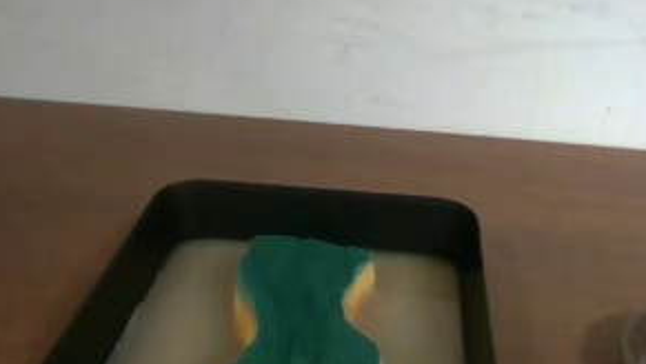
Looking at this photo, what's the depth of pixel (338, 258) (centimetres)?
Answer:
39 cm from the camera.
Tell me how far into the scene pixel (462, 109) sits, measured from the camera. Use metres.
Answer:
Estimated at 0.62 m.
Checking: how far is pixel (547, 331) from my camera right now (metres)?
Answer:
Roughly 0.38 m.
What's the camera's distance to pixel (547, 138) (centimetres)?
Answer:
Estimated at 62 cm.
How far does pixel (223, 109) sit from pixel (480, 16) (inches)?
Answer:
I get 9 in.
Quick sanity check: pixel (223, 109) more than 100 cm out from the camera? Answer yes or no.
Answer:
no
